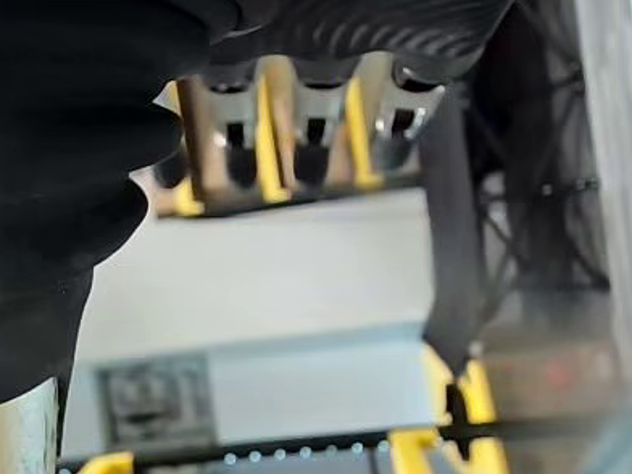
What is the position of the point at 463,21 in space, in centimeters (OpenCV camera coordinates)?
(2.5, -3.7, 9.0)

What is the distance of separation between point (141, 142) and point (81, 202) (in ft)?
0.04

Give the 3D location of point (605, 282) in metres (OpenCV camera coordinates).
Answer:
(0.683, 0.112, 1.296)

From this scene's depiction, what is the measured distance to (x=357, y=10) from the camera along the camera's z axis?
8.4cm

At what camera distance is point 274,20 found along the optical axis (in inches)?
3.32

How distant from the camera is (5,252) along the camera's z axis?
5.8 cm

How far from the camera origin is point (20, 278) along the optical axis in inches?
2.40

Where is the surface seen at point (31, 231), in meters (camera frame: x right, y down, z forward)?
(-0.037, -0.001, 0.059)

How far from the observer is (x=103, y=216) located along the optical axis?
0.223ft

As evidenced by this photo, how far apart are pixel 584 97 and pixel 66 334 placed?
140.1 centimetres

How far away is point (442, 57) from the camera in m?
0.10

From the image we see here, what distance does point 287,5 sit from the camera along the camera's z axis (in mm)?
80

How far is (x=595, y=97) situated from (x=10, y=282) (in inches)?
54.30

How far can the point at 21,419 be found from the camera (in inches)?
3.05

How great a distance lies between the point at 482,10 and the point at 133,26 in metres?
0.06

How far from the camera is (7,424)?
0.08 meters
